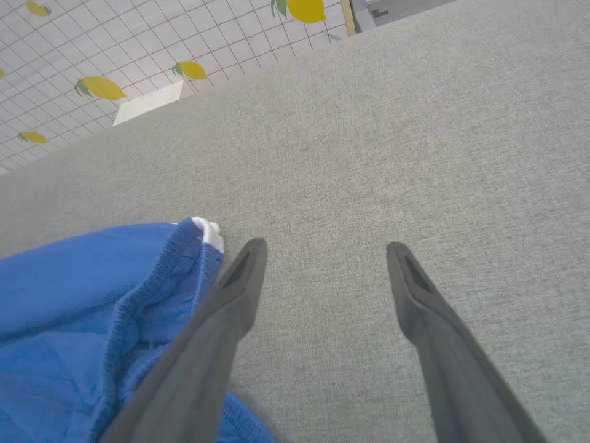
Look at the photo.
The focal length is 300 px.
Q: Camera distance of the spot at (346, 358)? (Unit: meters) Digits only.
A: 0.154
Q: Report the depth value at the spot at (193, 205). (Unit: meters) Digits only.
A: 0.245
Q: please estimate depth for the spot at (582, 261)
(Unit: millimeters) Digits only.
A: 135
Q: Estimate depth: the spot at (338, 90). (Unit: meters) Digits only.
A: 0.258
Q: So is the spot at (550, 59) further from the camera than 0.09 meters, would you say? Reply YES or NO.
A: YES.
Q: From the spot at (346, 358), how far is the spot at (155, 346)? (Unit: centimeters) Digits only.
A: 10.6
